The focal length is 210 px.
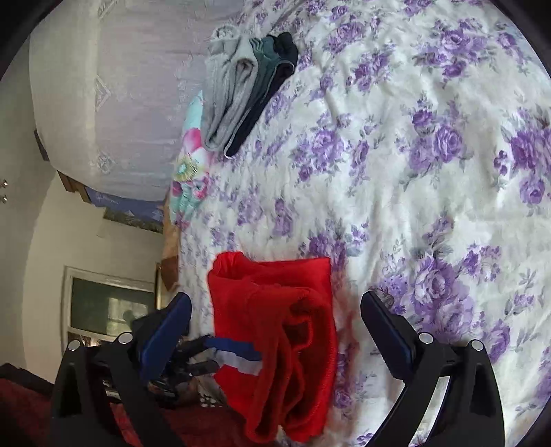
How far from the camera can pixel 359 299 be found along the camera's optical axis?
0.408 feet

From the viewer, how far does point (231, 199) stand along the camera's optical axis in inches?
15.99

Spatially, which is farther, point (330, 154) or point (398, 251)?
point (330, 154)

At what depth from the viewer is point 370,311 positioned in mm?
93

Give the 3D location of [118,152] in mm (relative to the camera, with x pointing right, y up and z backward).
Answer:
(-832, 425, -820)

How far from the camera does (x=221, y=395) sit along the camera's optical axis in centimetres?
29.5

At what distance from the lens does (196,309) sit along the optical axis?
506 mm

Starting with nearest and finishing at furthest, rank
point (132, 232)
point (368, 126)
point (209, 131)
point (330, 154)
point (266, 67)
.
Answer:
point (368, 126), point (330, 154), point (266, 67), point (209, 131), point (132, 232)

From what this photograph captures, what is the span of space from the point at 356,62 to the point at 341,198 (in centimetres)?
14.7

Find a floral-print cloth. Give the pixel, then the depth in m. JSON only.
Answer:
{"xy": [189, 161], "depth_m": 0.546}

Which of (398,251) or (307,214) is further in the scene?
(307,214)

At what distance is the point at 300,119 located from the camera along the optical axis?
8.66 inches

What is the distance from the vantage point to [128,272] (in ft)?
5.048

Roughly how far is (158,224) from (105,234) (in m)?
0.557

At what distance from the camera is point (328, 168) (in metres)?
0.171

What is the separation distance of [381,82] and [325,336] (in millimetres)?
199

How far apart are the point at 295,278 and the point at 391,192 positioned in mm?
90

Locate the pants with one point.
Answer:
(275, 326)

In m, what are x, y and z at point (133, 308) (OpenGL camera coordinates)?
(-1.416, -0.746, -1.651)
